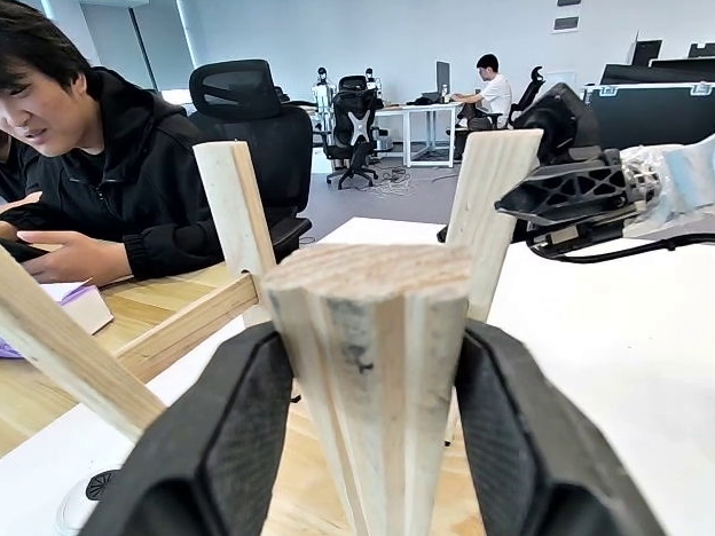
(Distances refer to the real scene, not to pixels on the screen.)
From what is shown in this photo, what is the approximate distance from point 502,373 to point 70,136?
82.4cm

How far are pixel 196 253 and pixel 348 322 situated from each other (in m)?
0.65

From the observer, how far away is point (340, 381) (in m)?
0.08

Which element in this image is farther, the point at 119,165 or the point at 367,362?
the point at 119,165

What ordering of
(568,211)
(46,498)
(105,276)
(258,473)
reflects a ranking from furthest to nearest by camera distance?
(105,276) > (46,498) > (568,211) > (258,473)

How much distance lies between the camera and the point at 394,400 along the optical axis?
8.4cm

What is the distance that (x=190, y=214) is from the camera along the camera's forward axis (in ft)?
2.35

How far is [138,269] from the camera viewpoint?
2.043 ft

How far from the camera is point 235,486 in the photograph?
58 millimetres

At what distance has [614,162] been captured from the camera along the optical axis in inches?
7.64

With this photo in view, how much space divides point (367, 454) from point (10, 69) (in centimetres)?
77.4

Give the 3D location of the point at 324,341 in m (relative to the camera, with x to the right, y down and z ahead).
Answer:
(-0.008, 0.017, 0.080)

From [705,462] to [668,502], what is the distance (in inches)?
2.18

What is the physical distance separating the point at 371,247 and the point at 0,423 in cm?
49.7

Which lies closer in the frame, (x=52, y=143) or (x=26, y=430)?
(x=26, y=430)

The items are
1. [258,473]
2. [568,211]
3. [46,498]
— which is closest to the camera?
[258,473]

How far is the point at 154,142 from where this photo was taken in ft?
2.31

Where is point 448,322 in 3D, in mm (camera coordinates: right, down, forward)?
(20, 12, 73)

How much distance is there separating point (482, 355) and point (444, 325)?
1.0cm

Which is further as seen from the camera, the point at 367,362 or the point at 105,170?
the point at 105,170

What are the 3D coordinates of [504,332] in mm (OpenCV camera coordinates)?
(33, 15, 77)

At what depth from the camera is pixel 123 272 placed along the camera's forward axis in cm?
61.5

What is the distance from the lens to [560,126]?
21.5cm
